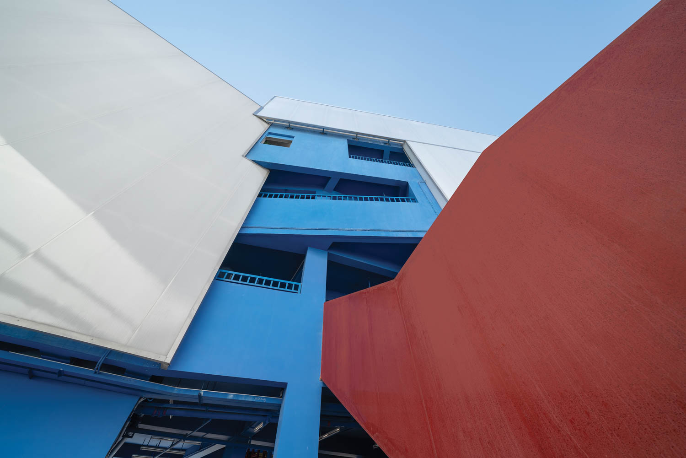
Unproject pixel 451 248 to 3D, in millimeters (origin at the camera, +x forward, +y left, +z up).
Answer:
(2168, -983, -179)

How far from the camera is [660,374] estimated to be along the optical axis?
777mm

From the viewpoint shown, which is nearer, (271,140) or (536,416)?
(536,416)

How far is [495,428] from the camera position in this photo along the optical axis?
1337mm

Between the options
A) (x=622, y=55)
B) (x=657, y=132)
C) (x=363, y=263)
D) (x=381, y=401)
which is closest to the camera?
(x=657, y=132)

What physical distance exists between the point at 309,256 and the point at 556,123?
5069 mm

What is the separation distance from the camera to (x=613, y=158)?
1.13 m

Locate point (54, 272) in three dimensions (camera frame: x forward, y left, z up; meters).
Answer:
(2.94, 3.56, -0.54)

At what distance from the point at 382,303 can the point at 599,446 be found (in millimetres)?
2329

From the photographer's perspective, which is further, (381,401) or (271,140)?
(271,140)

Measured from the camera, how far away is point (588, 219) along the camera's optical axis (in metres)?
1.17

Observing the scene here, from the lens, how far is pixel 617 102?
120 centimetres

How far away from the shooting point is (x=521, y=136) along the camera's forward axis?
181 centimetres

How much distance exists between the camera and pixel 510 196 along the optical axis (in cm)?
172

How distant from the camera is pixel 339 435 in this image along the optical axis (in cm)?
696

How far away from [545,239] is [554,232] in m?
0.06

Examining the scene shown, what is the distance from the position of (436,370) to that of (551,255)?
4.03 ft

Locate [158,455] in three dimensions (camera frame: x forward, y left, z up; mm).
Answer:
(7230, 5592, -6860)

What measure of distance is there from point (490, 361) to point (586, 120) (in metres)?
1.51

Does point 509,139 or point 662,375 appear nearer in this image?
point 662,375

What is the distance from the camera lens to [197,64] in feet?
28.2

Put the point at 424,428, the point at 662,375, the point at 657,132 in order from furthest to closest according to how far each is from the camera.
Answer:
1. the point at 424,428
2. the point at 657,132
3. the point at 662,375

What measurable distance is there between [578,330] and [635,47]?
1.41 meters
